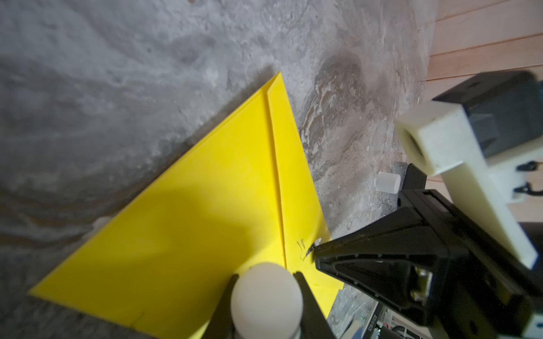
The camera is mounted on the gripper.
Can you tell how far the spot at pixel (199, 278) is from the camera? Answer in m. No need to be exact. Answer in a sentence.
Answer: Measured from the camera, the spot at pixel (199, 278) is 0.08 meters away.
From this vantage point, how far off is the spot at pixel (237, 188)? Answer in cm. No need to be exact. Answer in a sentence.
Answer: The range from the camera to the spot at pixel (237, 188) is 9 centimeters.
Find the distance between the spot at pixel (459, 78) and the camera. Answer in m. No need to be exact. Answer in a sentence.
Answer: The spot at pixel (459, 78) is at a depth of 0.47 meters.
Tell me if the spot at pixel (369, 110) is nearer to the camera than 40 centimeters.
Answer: Yes.
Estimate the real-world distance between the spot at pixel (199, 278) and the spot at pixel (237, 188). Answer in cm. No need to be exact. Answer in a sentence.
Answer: The distance separating the spot at pixel (199, 278) and the spot at pixel (237, 188) is roughly 4 centimeters.
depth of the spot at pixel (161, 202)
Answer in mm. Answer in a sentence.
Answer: In this image, the depth of the spot at pixel (161, 202) is roughly 66 millimeters.
